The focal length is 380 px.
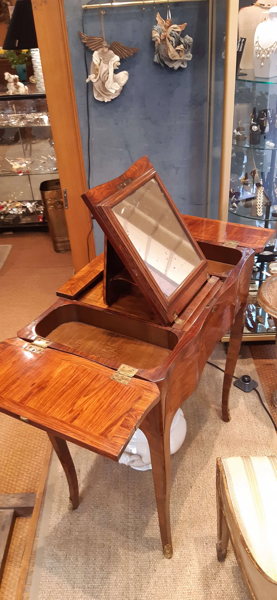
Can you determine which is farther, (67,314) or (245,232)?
(245,232)

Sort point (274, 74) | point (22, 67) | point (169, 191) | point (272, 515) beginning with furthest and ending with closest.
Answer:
point (22, 67) → point (169, 191) → point (274, 74) → point (272, 515)

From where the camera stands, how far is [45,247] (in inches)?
131

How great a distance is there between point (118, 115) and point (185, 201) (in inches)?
23.8

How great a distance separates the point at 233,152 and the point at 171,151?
1.32ft

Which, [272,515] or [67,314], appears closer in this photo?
[272,515]

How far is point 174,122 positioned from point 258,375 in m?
1.40

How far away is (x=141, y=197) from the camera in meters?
1.05

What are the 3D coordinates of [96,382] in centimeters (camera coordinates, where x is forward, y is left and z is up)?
(81, 9, -18)

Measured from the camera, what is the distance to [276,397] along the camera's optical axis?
1797 mm

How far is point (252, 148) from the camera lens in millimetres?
1831

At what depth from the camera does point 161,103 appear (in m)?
1.92

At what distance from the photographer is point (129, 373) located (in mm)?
831

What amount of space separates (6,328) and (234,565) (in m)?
1.79

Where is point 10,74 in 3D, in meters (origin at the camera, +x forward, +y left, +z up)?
(3.03, 1.03, 1.82)

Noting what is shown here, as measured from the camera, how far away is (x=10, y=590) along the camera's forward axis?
49.6 inches

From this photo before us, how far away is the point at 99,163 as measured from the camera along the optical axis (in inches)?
82.0

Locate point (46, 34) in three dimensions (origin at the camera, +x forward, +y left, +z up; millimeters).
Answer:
(1745, 429, 1235)

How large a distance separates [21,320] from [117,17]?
1.75 m

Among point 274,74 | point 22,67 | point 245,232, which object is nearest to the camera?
point 245,232

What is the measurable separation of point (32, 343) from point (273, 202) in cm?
155

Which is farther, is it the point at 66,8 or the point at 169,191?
the point at 169,191

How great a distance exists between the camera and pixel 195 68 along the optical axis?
6.04ft
